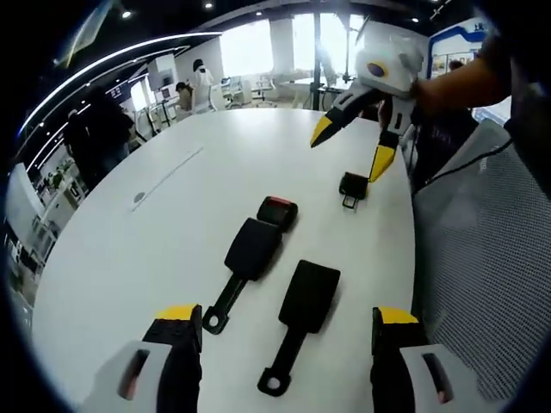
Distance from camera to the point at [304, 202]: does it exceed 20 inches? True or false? false
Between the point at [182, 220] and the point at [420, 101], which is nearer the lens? the point at [420, 101]
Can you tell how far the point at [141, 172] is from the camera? 17.2 inches
